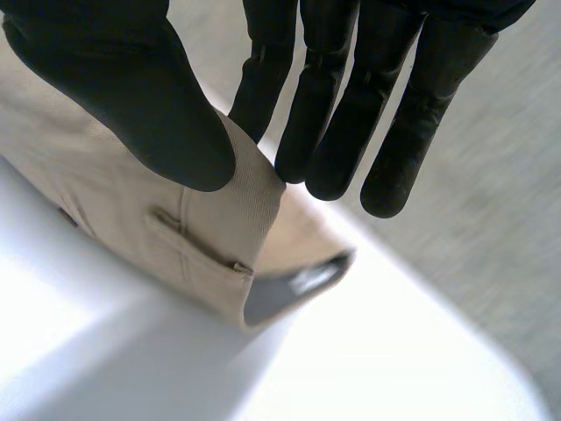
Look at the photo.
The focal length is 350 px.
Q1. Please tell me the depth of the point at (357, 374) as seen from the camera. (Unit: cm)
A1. 32.6

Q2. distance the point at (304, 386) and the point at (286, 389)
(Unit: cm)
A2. 2.0

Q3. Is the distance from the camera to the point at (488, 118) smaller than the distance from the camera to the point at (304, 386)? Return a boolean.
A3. False

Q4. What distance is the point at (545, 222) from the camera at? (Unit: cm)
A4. 50.6

